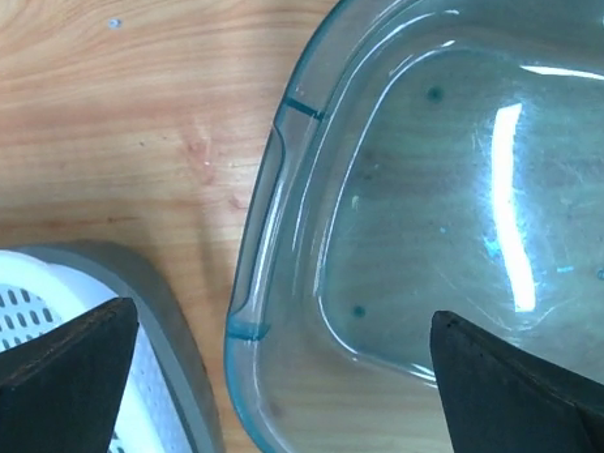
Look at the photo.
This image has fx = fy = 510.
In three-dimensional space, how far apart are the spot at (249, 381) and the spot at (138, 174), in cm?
13.6
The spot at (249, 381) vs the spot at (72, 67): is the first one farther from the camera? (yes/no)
no
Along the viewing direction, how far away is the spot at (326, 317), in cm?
30.5
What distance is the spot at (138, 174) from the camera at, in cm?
28.8
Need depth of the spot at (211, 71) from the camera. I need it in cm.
26.7
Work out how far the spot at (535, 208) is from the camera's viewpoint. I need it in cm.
27.4
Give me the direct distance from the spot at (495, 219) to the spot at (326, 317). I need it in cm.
11.0
